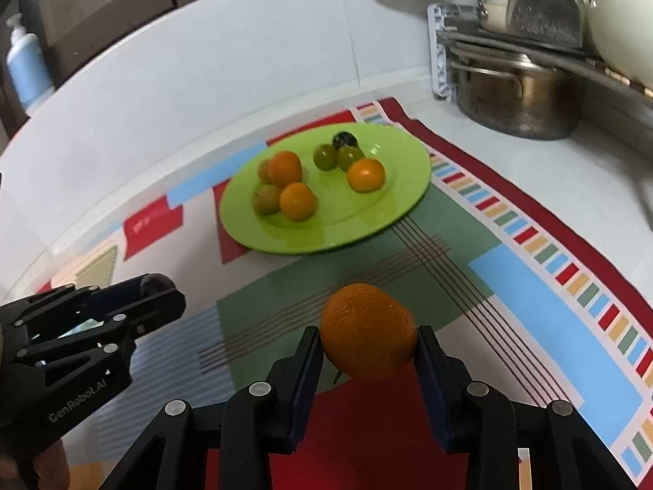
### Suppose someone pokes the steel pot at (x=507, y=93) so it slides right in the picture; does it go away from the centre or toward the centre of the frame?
Away from the centre.

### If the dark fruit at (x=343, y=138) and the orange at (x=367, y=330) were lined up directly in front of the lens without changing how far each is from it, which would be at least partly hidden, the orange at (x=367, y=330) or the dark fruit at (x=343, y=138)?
The dark fruit.

